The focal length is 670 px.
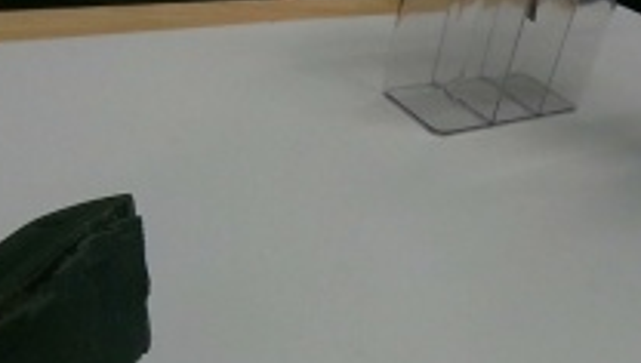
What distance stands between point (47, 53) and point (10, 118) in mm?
77

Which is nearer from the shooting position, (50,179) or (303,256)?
(303,256)

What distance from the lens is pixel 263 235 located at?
0.283m

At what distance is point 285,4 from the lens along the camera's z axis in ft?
1.917

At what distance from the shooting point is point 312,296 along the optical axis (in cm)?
25.5

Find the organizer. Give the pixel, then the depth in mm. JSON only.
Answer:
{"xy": [503, 23], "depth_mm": 353}

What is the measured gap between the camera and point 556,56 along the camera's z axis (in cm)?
39.1

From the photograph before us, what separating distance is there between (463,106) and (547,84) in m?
0.068

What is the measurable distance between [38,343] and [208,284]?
18.6 centimetres

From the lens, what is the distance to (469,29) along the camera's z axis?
0.350 metres

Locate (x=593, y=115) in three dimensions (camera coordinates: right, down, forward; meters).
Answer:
(0.183, -0.045, 0.431)

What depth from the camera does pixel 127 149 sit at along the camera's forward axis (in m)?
0.326

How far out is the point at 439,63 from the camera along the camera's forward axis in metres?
0.370

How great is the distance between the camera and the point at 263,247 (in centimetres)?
27.7

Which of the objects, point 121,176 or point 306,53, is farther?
point 306,53

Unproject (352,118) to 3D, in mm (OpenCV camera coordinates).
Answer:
(20, -36, 383)

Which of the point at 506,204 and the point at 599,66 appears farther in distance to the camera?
the point at 599,66
